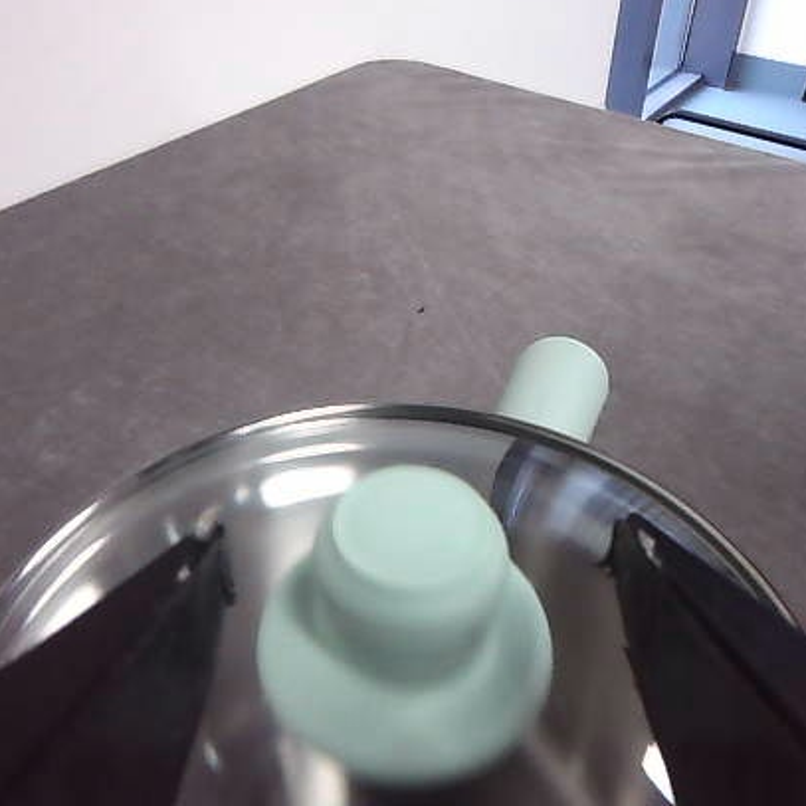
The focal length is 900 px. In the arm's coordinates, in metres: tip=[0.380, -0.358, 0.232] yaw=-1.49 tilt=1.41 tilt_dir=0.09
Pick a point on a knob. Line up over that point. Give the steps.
Knob: pixel (408, 616)
Going straight down, the gripper lands at: (433, 740)
Error right in the image ≈ -0.003 m
Error up in the image ≈ 0.007 m
Image right, in the arm's axes = (cos(yaw), sin(yaw)) = (cos(-1.49), sin(-1.49)) = (0.081, -0.997)
Image up, in the arm's axes = (-sin(yaw), cos(yaw)) = (0.997, 0.081)
Move = error right * image right + error up * image up = -0.003 * (0.081, -0.997) + 0.007 * (0.997, 0.081) = (0.007, 0.004) m
Goal = tip + move = (0.380, -0.358) + (0.007, 0.004) = (0.387, -0.354) m
Distance to move = sqrt(0.007^2 + 0.004^2) = 0.008 m
Lined up to begin with (within 0.02 m)? 0.008 < 0.02, so yes
